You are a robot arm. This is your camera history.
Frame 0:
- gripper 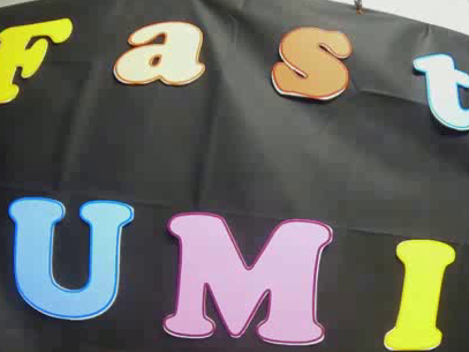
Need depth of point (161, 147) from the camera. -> 86.6 cm
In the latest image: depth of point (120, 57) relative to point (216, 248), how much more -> 14.4 cm
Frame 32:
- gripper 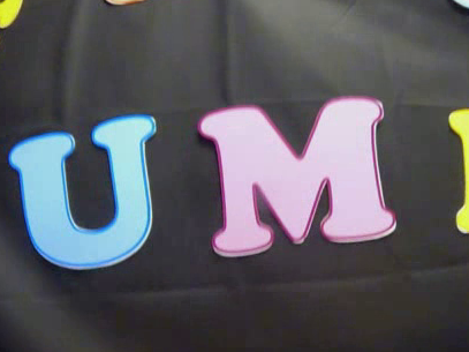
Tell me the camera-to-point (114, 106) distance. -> 73.2 cm
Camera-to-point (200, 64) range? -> 73.9 cm
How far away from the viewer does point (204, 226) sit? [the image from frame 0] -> 80.7 cm
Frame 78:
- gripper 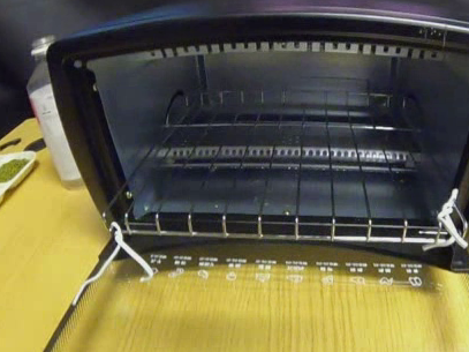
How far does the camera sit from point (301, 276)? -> 25.4 cm
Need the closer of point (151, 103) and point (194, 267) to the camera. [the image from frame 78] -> point (194, 267)
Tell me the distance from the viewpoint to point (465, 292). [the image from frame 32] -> 64.8 cm
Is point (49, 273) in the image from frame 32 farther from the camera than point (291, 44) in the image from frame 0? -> nope
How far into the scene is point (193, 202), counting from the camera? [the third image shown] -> 32.4 cm
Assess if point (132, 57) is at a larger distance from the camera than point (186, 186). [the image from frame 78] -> nope
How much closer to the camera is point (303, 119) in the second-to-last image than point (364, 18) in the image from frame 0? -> 27.0 cm
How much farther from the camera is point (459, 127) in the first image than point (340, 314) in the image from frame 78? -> 66.8 cm
